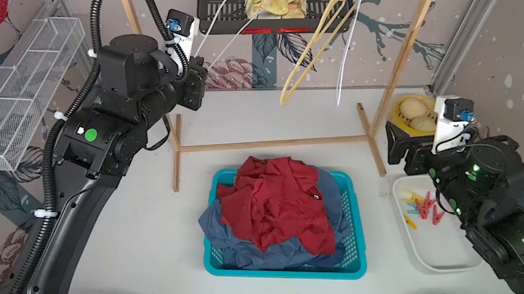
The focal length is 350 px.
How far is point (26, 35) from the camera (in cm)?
86.7
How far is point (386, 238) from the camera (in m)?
0.904
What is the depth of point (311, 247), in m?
0.771
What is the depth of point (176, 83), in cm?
52.2
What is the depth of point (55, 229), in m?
0.385
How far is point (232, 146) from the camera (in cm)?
106.9
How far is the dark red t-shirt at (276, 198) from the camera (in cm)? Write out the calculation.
True size ≈ 18.4 cm
Edge pixels: (276, 157), (276, 240)
Size in pixels = 240 - 157 = 83 px
Depth = focal length · true size / size in pixels = 350 · 18.4 / 83 = 77.6 cm
